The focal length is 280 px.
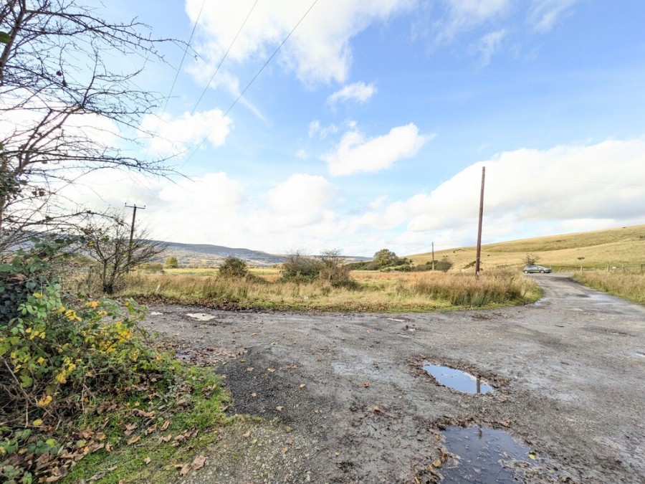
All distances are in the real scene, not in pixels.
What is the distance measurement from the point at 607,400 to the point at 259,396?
5203 mm

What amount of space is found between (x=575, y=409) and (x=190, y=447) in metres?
5.03

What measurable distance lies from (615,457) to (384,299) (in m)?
11.4

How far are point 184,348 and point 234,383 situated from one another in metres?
2.33

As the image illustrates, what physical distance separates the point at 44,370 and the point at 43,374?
307mm

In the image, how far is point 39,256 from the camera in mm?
3137

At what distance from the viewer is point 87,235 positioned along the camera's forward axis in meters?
3.11

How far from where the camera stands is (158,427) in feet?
10.3

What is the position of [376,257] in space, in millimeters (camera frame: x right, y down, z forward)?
(11566, 3217, 58906)

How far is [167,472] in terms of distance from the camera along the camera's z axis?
253 centimetres

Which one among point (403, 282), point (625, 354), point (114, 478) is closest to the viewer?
point (114, 478)

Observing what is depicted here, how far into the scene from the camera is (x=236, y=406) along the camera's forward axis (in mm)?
3631

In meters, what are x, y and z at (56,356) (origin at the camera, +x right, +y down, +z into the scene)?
(-3.01, 1.29, 3.12)

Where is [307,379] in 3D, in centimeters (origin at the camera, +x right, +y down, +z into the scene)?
(-24, 225, 452)

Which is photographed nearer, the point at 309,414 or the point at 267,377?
the point at 309,414

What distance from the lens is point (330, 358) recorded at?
18.4ft

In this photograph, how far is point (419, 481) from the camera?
8.16 feet

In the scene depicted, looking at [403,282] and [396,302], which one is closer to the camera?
[396,302]

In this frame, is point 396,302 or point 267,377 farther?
point 396,302

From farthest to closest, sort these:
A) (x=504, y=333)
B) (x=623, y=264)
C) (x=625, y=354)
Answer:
(x=623, y=264)
(x=504, y=333)
(x=625, y=354)

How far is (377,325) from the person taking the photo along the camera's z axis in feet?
29.0

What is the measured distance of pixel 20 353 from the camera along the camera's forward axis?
2650 millimetres

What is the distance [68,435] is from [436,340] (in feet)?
23.7
